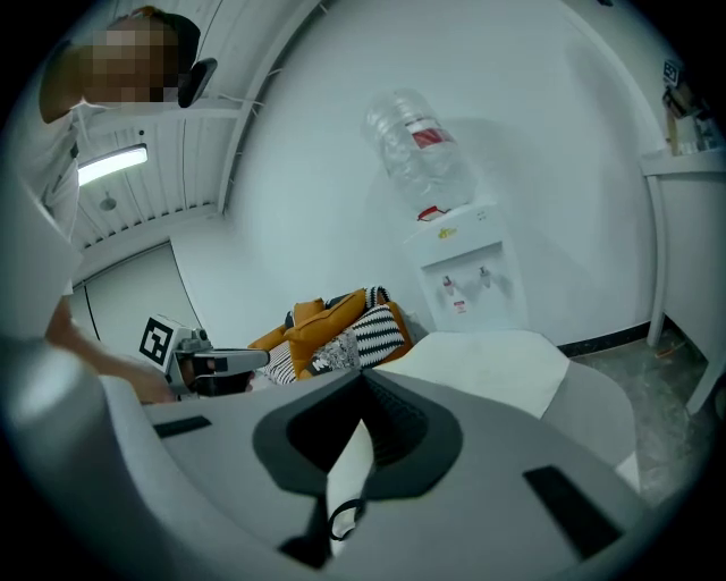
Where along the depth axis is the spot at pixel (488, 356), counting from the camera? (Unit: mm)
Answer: 373 millimetres
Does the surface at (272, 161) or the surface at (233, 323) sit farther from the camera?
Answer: the surface at (233, 323)
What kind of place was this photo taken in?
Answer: It's an indoor room with plain white walls and a ridged white ceiling.
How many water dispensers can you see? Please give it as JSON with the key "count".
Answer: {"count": 1}
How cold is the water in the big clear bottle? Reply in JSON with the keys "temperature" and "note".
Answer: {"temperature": null, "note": "The photo can't show how warm or cold the water is, or even clearly whether there is any in the bottle."}
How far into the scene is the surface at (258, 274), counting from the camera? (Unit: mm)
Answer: 2323 millimetres
